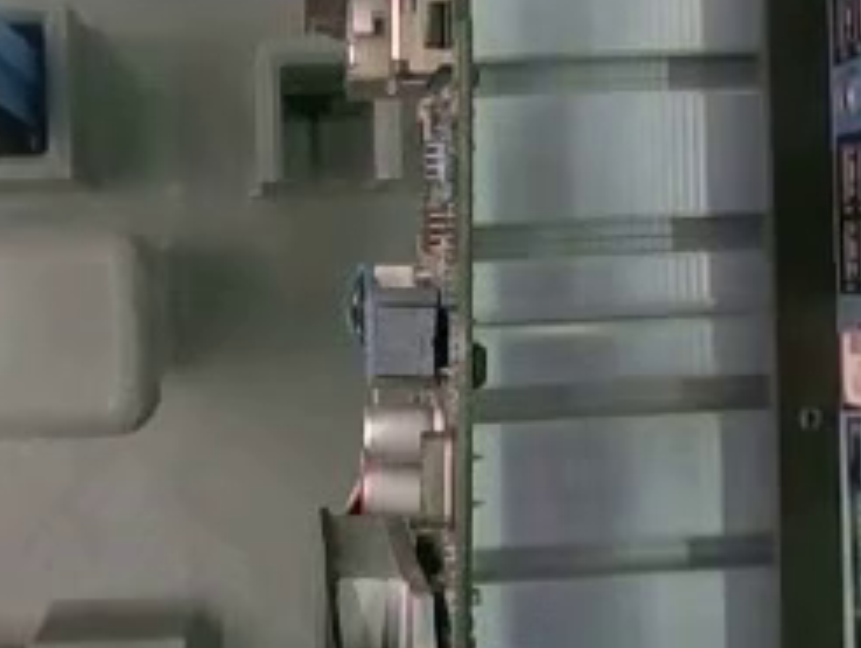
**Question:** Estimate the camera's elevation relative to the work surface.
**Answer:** approximately 33.7 cm

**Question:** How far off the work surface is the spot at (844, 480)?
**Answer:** approximately 1.5 cm

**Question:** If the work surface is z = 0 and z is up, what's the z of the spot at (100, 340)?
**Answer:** approximately 14.7 cm

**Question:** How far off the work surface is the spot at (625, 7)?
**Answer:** approximately 0.0 cm

